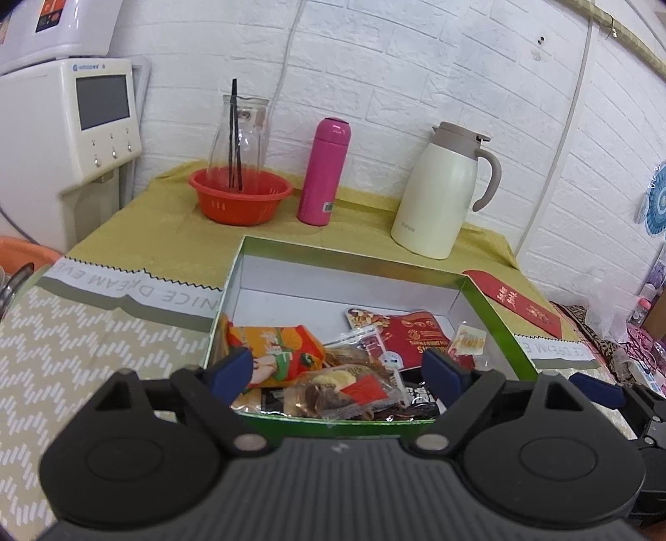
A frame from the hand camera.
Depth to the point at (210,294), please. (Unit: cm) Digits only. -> 32.6
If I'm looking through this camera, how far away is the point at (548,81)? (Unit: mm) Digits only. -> 509
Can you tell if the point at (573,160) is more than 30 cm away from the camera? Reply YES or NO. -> YES
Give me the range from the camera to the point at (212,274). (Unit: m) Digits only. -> 0.360
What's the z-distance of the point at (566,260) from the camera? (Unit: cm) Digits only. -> 77.7
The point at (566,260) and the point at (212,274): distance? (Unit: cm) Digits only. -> 95.0
